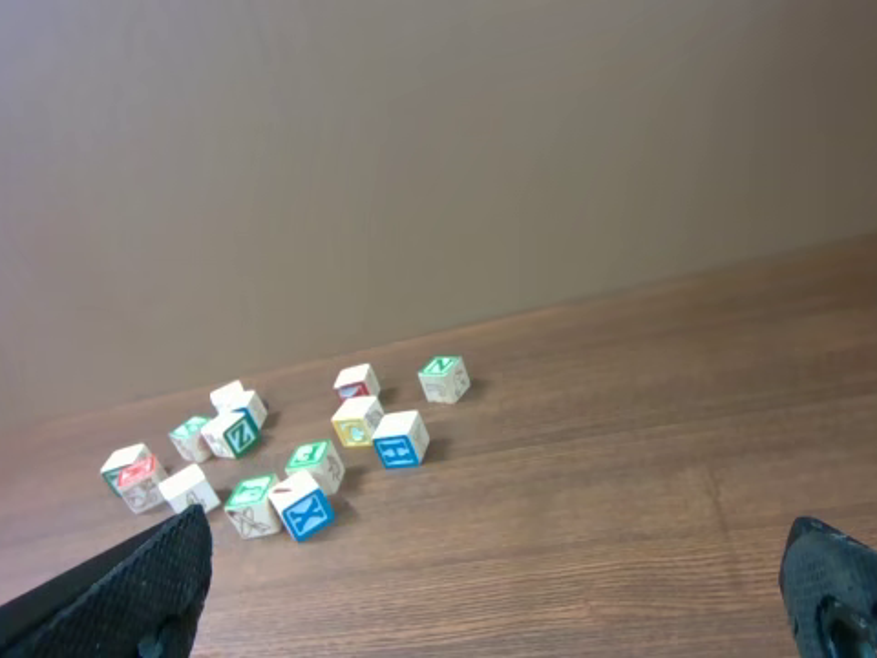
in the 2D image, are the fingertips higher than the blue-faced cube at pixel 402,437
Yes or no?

No.

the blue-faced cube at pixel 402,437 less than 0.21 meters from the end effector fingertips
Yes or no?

No.

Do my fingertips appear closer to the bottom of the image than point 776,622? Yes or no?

No.

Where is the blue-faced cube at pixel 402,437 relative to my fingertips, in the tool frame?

0.071 meters to the left, 0.184 meters down, 0.291 meters forward.

